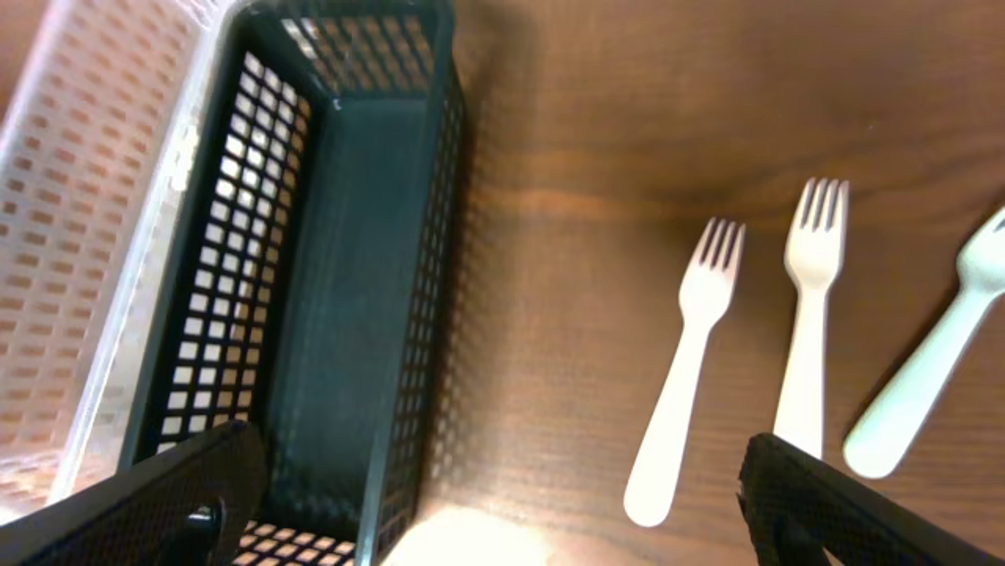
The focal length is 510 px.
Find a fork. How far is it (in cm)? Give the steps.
Pixel: (710, 275)
Edges: (639, 523), (725, 222)
Size in the image = √((725 - 639)² + (523 - 222)²) = 313 px
Actual size ≈ 16.5 cm
Distance from the camera = focal length · actual size / size in the image = 510 · 16.5 / 313 = 26.9 cm
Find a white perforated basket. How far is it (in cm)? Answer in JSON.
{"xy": [105, 107], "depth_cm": 32.8}
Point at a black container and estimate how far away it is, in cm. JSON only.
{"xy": [291, 346], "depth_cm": 31.3}
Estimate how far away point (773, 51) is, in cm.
29.2
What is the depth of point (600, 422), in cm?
27.2
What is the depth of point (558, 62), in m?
0.319
